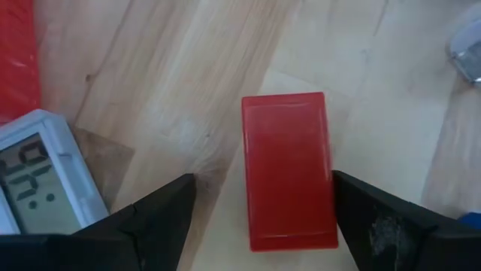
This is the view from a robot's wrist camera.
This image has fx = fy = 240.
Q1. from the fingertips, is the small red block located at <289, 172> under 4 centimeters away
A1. Yes.

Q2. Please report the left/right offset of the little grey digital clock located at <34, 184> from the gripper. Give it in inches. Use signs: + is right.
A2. -3.7

